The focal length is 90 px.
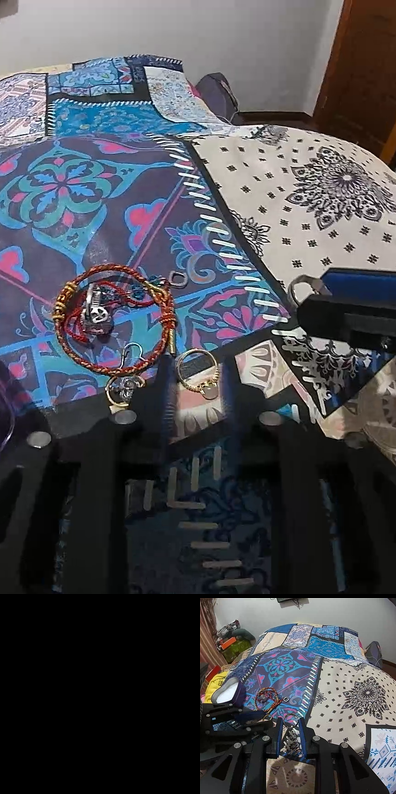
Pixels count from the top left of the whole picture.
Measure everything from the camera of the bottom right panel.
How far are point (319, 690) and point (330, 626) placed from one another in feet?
2.173

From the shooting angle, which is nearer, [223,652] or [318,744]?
[318,744]

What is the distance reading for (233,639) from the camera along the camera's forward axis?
1.049m

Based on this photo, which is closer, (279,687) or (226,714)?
(226,714)

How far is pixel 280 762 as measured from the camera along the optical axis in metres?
0.112

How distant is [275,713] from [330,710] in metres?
0.102

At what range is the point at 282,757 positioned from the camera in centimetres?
11.7

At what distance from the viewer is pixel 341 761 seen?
0.175 feet

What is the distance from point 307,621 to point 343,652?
40.82 inches

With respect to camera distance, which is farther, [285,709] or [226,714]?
[285,709]

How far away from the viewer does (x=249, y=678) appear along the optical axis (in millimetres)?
248

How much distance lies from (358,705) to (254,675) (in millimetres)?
269

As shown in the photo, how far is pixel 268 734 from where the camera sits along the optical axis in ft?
0.276

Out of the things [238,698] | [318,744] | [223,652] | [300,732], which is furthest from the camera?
[223,652]

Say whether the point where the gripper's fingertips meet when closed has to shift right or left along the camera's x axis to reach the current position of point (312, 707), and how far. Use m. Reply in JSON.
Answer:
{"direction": "right", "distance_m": 0.039}

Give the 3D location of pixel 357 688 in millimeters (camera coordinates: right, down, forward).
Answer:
(120, -15, 161)

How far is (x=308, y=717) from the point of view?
6.35 inches

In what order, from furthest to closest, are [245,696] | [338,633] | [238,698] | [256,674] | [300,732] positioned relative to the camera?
[338,633]
[256,674]
[245,696]
[238,698]
[300,732]

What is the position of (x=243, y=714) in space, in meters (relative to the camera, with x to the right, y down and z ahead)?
(-0.092, 0.031, 0.136)

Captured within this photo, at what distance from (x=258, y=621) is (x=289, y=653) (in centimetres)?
155.7

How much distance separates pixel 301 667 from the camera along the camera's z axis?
22.0 cm

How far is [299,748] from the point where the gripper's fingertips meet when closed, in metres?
0.042

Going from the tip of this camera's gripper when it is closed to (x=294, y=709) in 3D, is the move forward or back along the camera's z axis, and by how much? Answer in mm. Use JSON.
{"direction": "forward", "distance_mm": 46}

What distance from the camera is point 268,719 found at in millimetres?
163

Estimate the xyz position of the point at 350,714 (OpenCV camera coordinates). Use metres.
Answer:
(0.078, 0.026, 0.121)

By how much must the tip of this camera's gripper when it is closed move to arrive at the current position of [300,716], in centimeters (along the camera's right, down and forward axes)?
(1.5, -0.3, 3.5)

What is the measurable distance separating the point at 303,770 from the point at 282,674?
7.96 inches
